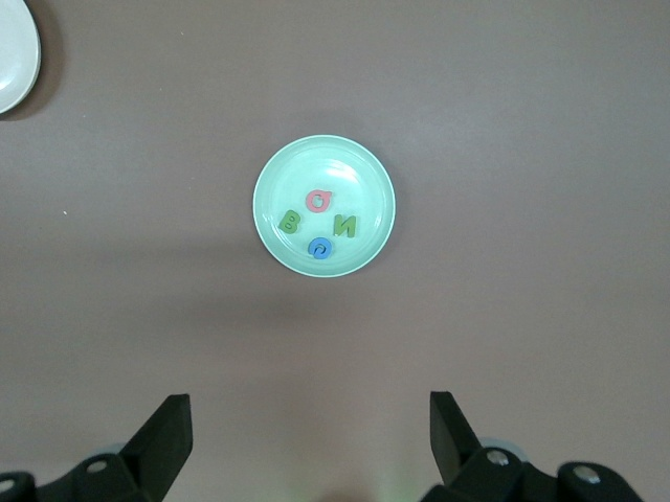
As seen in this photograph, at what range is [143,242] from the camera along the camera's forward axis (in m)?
0.605

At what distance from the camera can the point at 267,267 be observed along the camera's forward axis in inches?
23.84

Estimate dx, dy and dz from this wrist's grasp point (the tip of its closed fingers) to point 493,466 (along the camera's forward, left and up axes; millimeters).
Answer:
(-64, -50, 6)

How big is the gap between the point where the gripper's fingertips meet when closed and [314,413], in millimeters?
522

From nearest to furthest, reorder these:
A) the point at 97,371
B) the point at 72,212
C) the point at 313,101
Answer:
the point at 313,101
the point at 72,212
the point at 97,371

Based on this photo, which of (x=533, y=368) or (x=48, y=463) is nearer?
(x=533, y=368)

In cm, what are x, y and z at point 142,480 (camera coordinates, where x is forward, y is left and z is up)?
(11.4, 5.5, -6.5)

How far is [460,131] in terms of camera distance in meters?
0.563

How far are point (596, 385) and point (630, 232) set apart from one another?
24.0cm

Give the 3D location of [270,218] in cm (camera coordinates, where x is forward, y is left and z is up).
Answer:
(58.1, 9.5, 5.0)

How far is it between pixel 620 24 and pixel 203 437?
2.816ft

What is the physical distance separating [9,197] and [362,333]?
566 mm

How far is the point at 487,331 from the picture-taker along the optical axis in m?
0.613

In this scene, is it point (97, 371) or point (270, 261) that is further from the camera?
point (97, 371)

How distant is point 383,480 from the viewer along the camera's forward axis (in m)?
0.664

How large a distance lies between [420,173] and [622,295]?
1.162 ft

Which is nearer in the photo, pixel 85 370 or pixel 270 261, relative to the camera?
pixel 270 261

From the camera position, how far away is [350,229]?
0.584 metres

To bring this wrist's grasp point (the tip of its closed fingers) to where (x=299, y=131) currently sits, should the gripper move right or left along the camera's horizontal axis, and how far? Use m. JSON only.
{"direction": "left", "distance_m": 0.042}

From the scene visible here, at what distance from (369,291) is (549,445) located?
0.387 metres

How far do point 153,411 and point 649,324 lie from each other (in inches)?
30.89

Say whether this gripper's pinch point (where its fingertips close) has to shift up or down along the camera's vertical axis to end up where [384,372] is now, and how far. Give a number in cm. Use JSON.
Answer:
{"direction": "down", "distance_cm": 12.7}

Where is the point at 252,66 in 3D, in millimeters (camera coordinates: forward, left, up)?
(556, 117, 257)

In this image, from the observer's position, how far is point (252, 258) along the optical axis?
1.982ft

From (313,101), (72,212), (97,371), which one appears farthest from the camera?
(97,371)

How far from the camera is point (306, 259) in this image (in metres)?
0.590

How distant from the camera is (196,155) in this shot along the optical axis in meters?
0.580
